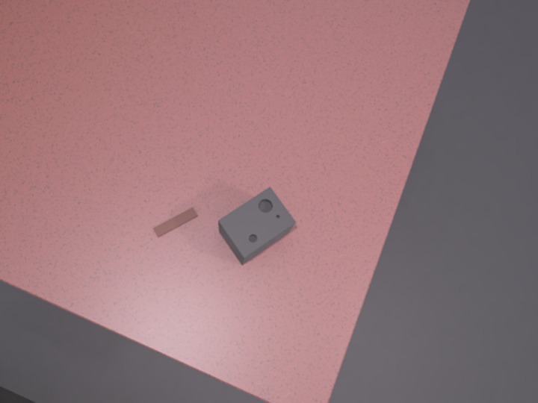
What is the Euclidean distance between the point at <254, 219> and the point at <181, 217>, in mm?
126 mm

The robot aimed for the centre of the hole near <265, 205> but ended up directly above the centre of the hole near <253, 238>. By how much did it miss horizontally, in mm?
47 mm

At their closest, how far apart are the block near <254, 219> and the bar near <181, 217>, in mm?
40 mm

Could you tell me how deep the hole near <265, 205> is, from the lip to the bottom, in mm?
11 mm

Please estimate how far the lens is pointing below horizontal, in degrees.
73°

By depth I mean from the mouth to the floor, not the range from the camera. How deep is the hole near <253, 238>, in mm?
8 mm

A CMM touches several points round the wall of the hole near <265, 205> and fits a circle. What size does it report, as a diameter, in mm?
19 mm

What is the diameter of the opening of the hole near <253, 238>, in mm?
11 mm

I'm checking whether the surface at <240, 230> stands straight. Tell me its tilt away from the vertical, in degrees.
90°

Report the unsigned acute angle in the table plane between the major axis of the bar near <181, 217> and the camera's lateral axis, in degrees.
31°

